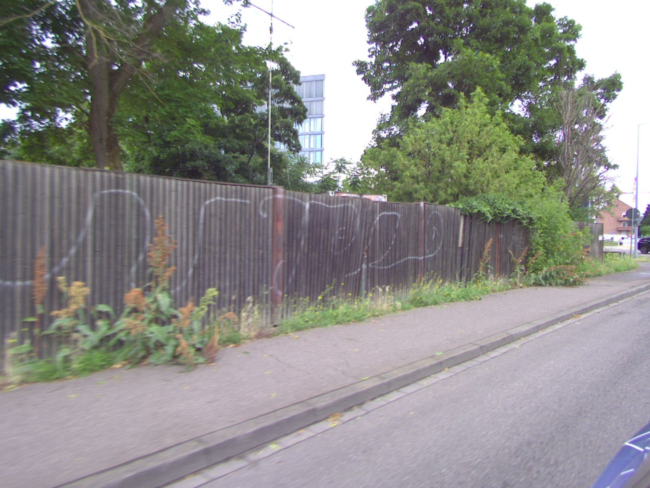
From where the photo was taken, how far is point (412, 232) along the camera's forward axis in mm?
8760

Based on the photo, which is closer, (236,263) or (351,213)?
(236,263)

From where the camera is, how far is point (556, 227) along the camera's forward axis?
14.2 m

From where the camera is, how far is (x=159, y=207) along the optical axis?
16.4 ft

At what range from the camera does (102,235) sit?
180 inches

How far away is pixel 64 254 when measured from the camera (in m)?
4.26

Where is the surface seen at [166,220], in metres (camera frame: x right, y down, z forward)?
(-1.96, -0.28, 5.07)

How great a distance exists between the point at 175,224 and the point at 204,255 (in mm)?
538

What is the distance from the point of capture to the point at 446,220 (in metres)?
9.69

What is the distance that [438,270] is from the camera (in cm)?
962

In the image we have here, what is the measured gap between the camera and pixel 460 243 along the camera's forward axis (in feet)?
33.5

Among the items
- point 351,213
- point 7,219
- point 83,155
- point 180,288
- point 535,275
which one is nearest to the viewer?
point 7,219

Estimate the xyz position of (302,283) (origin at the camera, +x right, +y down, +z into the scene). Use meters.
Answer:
(-0.36, 0.60, 6.63)

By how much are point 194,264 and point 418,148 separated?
12.3 meters

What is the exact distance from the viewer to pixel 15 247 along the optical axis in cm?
397

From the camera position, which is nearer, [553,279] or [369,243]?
[369,243]

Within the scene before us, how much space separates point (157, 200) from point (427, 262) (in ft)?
20.0

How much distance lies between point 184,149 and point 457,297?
1900 centimetres

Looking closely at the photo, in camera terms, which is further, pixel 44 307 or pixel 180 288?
pixel 180 288

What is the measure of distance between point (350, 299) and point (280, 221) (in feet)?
6.90

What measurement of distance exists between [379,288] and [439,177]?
417 inches

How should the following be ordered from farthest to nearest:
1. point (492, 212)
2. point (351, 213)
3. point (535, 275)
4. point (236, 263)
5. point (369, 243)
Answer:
point (535, 275)
point (492, 212)
point (369, 243)
point (351, 213)
point (236, 263)

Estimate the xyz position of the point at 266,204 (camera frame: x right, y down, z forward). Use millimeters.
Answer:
(-875, -562, 6144)
